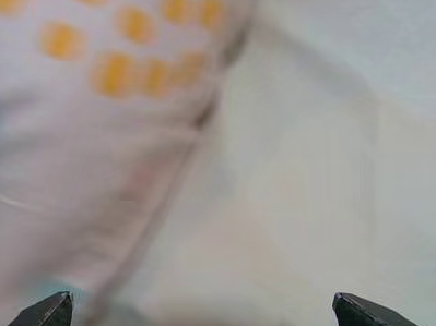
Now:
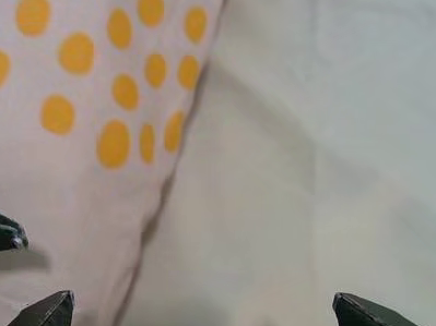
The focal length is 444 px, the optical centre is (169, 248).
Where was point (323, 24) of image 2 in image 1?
out of view
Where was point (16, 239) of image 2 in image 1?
moved
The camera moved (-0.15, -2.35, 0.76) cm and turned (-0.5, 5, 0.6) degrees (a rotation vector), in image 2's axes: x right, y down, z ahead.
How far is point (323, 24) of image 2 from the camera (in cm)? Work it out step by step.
In image 1: out of view, so can't triangulate
Depth: about 24.8 cm
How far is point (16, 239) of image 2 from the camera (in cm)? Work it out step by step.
In image 1: it moved, so can't triangulate
Depth: about 12.8 cm
